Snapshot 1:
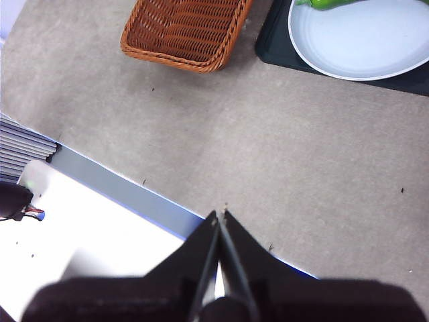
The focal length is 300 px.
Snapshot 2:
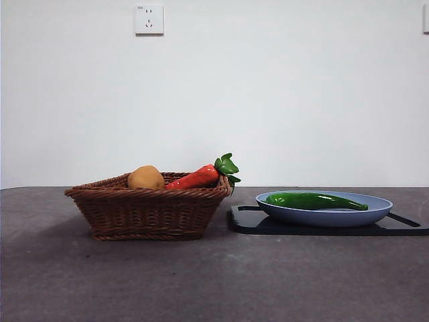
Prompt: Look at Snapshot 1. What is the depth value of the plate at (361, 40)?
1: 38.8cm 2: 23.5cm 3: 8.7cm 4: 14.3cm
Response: 1

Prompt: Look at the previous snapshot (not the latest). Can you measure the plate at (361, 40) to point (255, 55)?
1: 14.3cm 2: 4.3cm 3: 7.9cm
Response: 1

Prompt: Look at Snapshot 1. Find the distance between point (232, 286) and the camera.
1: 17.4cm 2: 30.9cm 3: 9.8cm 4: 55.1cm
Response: 3

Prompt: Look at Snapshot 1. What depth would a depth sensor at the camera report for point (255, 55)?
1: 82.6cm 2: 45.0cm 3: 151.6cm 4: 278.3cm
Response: 2

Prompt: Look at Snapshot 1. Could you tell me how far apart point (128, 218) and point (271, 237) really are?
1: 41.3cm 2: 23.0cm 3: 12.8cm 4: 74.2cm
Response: 2

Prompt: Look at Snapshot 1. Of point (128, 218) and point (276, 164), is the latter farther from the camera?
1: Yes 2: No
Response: 2

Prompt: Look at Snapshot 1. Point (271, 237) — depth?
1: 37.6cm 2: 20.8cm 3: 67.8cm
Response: 1

